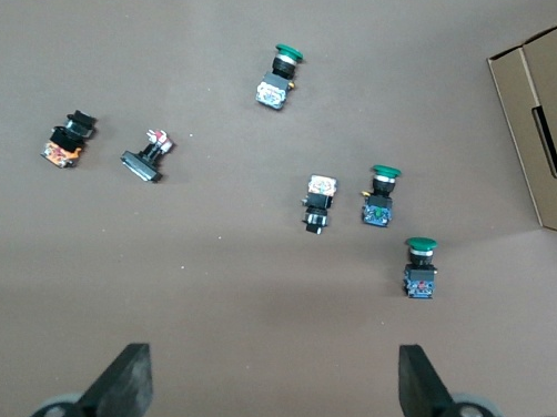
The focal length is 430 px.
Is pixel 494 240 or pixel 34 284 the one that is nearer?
pixel 494 240

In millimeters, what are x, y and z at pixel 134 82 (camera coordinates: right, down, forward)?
(-193, -170, 581)

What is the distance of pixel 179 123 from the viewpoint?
1.914ft

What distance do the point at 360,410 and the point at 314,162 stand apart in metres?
0.360

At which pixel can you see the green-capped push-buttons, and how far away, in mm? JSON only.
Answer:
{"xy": [385, 200], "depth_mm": 557}

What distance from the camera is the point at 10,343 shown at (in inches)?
24.89

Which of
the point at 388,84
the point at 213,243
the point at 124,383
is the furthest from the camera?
the point at 213,243

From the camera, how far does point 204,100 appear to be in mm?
578

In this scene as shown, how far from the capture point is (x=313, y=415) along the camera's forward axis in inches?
24.31

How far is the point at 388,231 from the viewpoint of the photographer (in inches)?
22.93

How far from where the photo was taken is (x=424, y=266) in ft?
1.845

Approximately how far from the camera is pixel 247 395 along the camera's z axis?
0.620 metres

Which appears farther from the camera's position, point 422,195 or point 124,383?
point 422,195

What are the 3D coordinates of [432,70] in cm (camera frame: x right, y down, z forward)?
(20.4, -18.3, 55.6)

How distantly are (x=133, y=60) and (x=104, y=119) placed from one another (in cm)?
8.8

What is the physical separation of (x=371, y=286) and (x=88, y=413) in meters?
0.511

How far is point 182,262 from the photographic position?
0.604m

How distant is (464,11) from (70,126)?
21.09 inches
